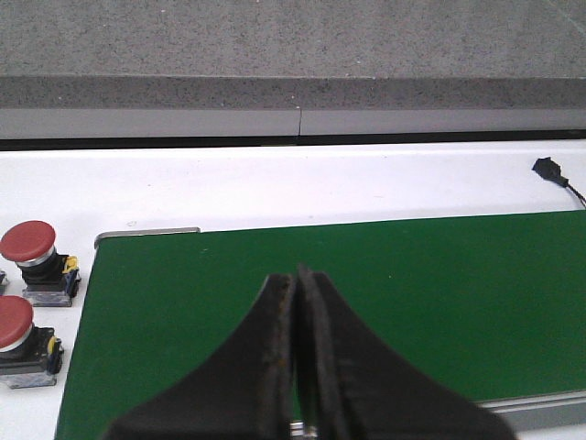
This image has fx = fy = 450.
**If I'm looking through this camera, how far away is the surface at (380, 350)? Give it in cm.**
It's about 7.8 centimetres away.

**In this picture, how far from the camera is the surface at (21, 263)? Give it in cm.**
Looks like 33.1 centimetres.

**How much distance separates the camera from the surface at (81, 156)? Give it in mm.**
510 millimetres, roughly.

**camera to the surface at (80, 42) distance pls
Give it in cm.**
Depth: 49.6 centimetres.

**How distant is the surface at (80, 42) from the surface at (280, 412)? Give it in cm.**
Looks like 52.9 centimetres.

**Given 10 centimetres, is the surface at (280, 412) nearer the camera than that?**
yep

